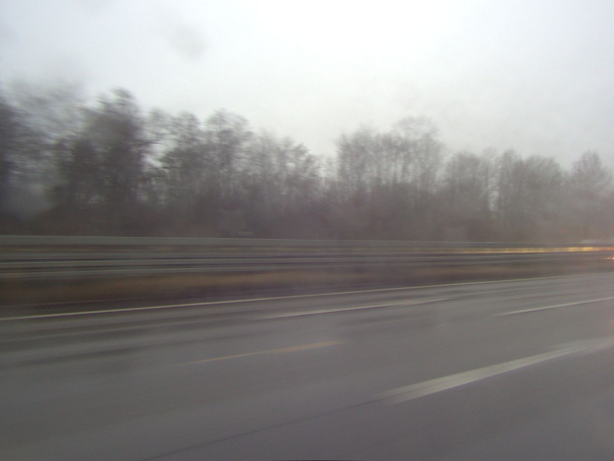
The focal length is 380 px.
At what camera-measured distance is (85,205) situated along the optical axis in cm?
3095

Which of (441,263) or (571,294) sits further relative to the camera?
(441,263)

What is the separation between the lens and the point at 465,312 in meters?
7.19

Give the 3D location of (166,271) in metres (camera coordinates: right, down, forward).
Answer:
(-3.31, 0.92, 9.06)

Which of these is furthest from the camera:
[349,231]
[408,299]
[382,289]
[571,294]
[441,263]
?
[349,231]

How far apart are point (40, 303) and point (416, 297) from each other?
7694 millimetres

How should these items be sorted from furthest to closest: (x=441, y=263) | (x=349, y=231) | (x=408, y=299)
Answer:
(x=349, y=231) → (x=441, y=263) → (x=408, y=299)

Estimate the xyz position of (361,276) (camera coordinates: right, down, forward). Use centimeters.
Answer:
(161, 129, 1099)

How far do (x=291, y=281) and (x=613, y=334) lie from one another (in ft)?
21.9

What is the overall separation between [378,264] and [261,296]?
553 centimetres

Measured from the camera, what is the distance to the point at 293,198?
44.2 metres

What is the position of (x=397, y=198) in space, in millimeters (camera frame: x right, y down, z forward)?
(12174, -4095, 50203)

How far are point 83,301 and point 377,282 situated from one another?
735 centimetres

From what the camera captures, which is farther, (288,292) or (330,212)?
(330,212)

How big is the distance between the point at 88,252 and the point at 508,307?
8956 millimetres

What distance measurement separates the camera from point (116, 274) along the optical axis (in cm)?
909

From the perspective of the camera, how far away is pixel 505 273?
1388cm

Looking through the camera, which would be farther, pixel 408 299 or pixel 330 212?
pixel 330 212

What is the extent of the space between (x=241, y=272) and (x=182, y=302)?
198cm

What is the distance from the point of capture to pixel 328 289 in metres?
10.3

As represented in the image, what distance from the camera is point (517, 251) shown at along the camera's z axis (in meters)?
16.3

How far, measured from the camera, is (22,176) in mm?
31499

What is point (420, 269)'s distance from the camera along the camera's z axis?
12228mm
